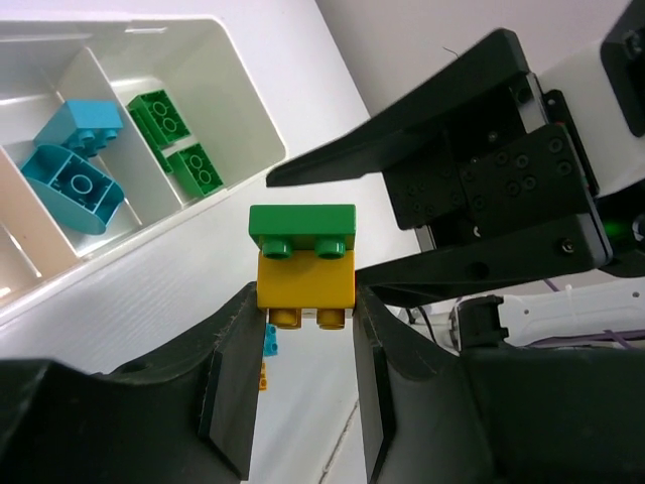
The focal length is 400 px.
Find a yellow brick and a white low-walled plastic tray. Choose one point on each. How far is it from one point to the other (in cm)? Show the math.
Yellow brick: pixel (303, 281), depth ≈ 12.8 cm
White low-walled plastic tray: pixel (54, 63), depth ≈ 26.9 cm
Offset across the image ≈ 22.5 cm
Depth offset = 26.9 − 12.8 = 14.1 cm
Total distance = √(offset across the image² + depth offset²) = √(22.5² + 14.1²) = 26.6 cm
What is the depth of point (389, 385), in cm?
6.4
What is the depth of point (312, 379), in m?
0.458
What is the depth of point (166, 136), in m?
0.364
